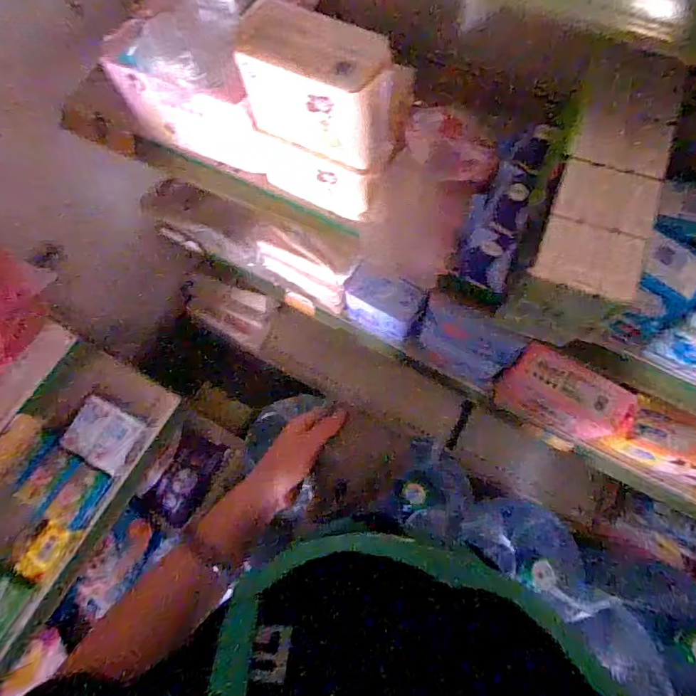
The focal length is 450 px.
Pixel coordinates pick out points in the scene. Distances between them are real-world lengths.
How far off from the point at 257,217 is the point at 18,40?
46.2 cm

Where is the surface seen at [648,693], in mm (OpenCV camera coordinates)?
(551, 634, 819)

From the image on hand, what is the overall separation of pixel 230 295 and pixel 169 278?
0.181 metres

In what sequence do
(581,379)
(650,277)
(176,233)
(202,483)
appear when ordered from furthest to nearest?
(202,483) → (176,233) → (581,379) → (650,277)

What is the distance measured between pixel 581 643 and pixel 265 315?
43.88 inches

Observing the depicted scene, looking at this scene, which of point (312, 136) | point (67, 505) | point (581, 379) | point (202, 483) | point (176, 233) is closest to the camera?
point (312, 136)

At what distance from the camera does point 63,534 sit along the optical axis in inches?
36.24

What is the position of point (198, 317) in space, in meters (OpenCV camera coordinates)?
(-0.430, -0.089, 1.288)

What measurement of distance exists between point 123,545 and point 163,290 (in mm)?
660

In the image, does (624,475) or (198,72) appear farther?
(624,475)

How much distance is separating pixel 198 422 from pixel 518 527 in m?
0.884

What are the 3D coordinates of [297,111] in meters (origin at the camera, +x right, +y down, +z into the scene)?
(-0.057, -0.270, 0.510)

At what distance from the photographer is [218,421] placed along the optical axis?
143.6cm

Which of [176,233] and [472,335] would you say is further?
[176,233]

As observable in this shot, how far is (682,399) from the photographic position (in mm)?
770

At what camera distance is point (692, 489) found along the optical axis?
33.43 inches

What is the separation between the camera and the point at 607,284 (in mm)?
314

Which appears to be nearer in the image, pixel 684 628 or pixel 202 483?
pixel 684 628

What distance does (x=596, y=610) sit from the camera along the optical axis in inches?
35.44

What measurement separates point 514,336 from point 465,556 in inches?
19.06

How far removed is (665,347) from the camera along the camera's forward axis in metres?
0.538

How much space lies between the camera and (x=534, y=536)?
95.8cm

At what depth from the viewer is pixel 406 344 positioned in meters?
0.974
